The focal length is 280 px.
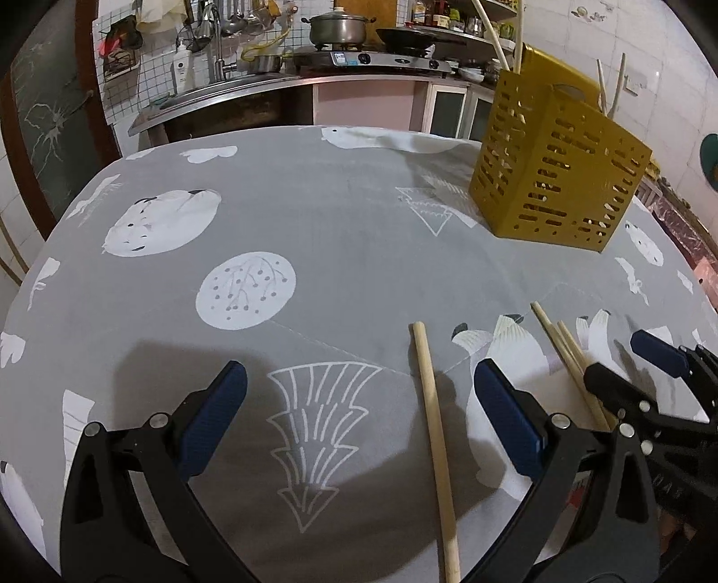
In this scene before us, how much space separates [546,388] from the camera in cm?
12.2

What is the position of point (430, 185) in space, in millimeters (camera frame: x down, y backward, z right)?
(-92, -239, 66)

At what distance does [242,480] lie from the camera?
0.287 ft

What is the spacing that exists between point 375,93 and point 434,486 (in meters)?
1.225

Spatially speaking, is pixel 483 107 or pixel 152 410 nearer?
pixel 152 410

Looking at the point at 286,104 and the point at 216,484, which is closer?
the point at 216,484

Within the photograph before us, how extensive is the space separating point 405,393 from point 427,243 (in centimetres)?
10.7

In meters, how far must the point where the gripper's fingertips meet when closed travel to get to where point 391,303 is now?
0.039

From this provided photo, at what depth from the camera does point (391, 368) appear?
129mm

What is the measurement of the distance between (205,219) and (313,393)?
162 millimetres

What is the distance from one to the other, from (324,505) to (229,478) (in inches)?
1.65

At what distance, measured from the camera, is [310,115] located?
0.856 metres

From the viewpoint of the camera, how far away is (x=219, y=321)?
5.40 inches

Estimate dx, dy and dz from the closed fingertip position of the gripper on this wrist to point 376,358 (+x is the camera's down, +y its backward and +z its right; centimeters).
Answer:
(0.1, -0.1, 0.9)

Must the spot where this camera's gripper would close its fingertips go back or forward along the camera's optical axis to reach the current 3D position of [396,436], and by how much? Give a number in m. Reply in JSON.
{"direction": "back", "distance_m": 0.023}

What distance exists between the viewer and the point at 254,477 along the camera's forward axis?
89mm

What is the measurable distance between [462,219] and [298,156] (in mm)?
176

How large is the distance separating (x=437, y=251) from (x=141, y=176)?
339 millimetres

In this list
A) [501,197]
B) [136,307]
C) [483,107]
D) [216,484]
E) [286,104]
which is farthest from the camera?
[483,107]

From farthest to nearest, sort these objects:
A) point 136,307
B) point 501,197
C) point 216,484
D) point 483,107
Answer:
point 483,107
point 501,197
point 136,307
point 216,484

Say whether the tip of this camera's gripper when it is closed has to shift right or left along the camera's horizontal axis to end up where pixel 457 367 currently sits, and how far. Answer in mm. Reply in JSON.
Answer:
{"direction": "right", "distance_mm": 50}

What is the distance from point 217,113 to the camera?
693mm

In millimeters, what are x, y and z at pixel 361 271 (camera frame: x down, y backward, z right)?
(-9, -168, 2)

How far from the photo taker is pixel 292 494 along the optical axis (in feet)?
0.284

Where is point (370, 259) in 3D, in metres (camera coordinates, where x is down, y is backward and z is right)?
(-0.016, -0.175, 0.008)

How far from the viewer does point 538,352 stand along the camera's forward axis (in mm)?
137
